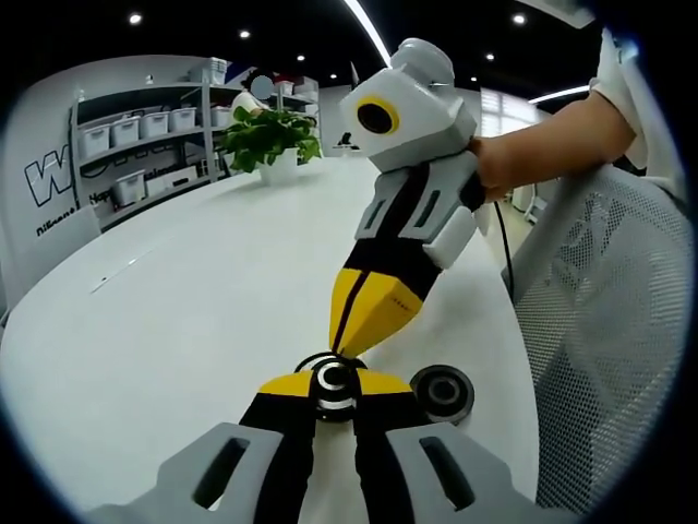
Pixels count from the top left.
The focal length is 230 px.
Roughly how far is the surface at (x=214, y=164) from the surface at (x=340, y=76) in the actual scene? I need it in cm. 414.9 centimeters
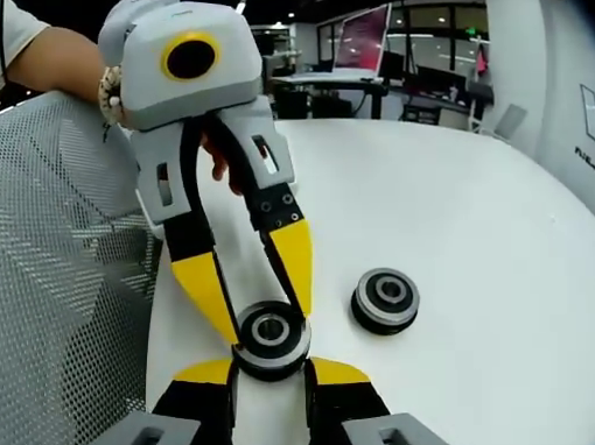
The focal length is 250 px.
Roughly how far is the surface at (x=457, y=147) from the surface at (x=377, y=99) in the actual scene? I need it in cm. 31.8 centimeters
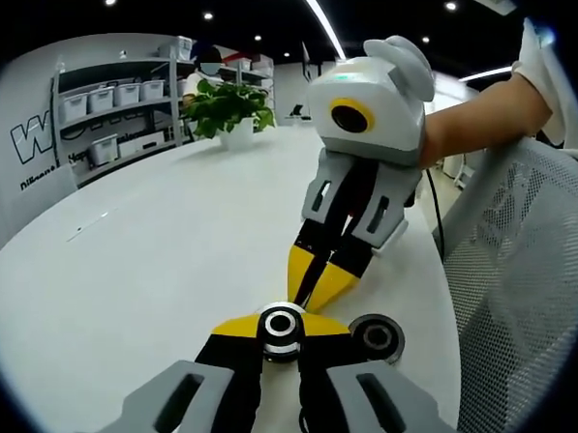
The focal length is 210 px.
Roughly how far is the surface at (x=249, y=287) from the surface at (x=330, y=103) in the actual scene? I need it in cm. 15.5 centimeters
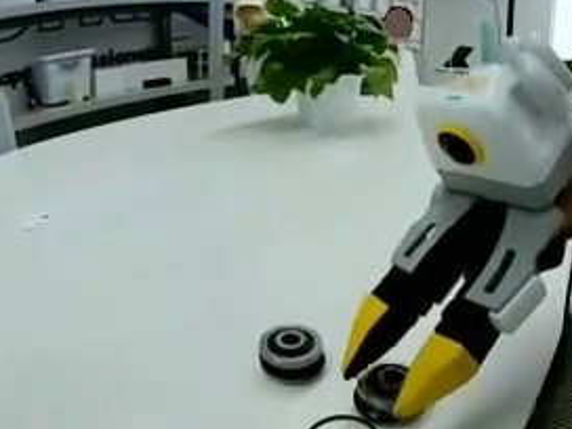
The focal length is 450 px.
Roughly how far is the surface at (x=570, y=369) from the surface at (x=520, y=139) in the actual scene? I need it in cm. 19.3 centimeters
